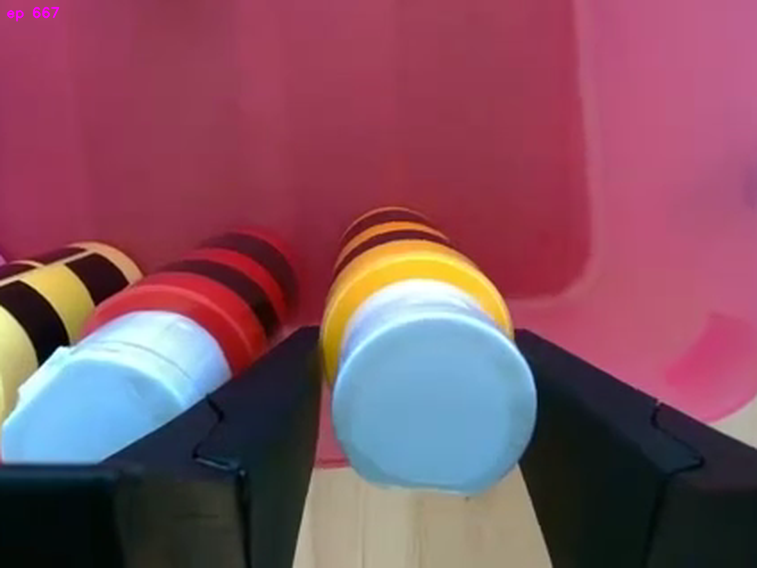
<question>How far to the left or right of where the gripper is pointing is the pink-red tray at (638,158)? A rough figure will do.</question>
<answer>Should be 7 centimetres right.</answer>
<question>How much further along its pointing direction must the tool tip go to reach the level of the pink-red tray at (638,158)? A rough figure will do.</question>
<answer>Close to 7 centimetres.</answer>
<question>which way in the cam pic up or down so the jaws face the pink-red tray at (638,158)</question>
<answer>Needs to go up.</answer>
